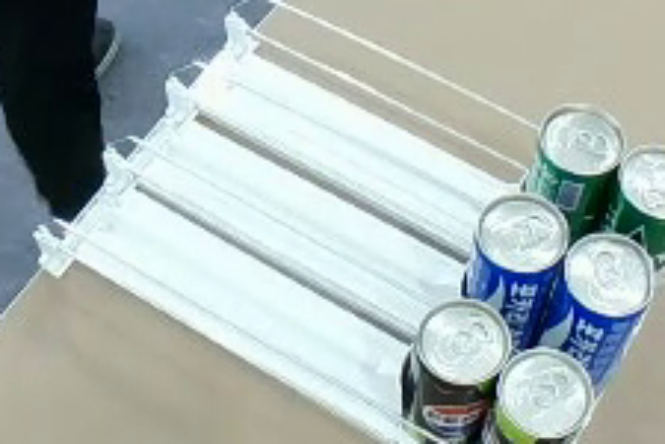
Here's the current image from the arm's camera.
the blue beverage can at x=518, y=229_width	5 cm
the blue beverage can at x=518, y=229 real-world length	7 cm
